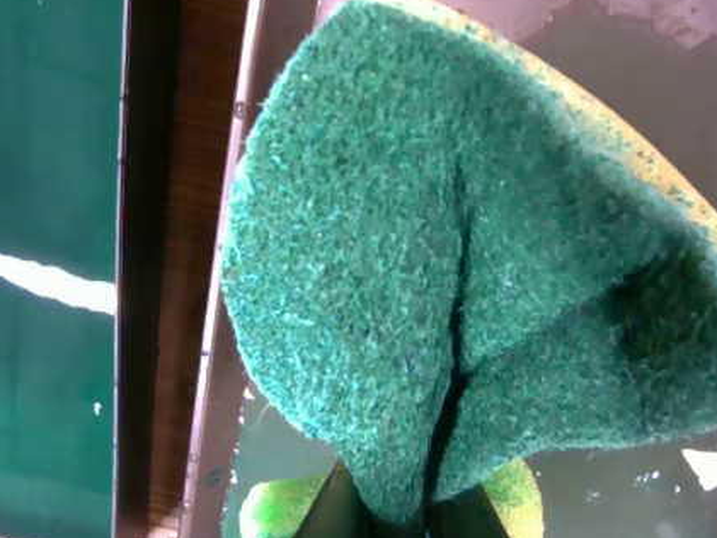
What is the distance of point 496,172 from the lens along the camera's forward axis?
2.64 inches

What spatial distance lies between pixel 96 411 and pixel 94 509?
0.050 metres

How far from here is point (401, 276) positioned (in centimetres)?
7.0

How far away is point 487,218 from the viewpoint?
2.68 inches

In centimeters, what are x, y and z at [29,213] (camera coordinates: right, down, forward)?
(-10.2, -1.7, 18.1)

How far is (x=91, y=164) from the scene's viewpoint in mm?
171

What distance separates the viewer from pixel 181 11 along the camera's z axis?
5.95 inches

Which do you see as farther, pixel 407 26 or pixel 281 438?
pixel 281 438

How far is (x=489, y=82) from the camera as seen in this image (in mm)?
66

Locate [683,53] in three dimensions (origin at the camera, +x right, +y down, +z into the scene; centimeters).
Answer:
(8.5, -5.6, 13.7)

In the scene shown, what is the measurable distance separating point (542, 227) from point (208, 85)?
12.1 cm

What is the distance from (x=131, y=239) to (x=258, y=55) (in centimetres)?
5.9

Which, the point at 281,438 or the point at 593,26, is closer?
the point at 593,26

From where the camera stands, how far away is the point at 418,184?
0.225 ft

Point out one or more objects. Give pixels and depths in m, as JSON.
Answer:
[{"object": "sponge", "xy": [476, 252], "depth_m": 0.069}]

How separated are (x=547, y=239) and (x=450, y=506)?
0.035m

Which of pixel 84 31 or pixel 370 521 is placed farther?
pixel 84 31

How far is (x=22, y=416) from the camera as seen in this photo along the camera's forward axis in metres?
0.214
